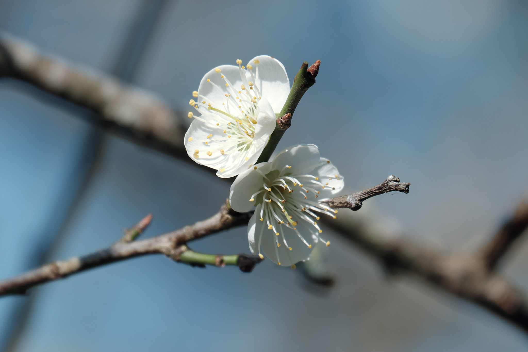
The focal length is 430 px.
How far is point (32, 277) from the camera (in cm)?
9.3
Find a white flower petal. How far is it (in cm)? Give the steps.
Position in the image: (256, 143)
Edge pixels: (232, 176), (272, 111)
Apparent size = sqrt((272 - 232)^2 + (176 - 111)^2) = 76 px
True size: about 1.4 cm
Distance from the camera = focal length * true size / apparent size = 430 * 1.4 / 76 = 7.9 cm
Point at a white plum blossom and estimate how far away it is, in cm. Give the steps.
Position in the image: (286, 202)
Edge pixels: (263, 258), (309, 144)
Apparent size = sqrt((309 - 263)^2 + (258 - 144)^2) = 123 px
True size: about 2.7 cm
Distance from the camera = focal length * true size / apparent size = 430 * 2.7 / 123 = 9.4 cm
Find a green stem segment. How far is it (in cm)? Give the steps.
Position in the image: (290, 105)
Edge pixels: (257, 163), (318, 60)
Apparent size = sqrt((318 - 257)^2 + (163 - 60)^2) = 120 px
True size: about 2.1 cm
Distance from the camera = focal length * true size / apparent size = 430 * 2.1 / 120 = 7.5 cm
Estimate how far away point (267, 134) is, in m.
0.079
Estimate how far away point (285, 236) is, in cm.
9.7
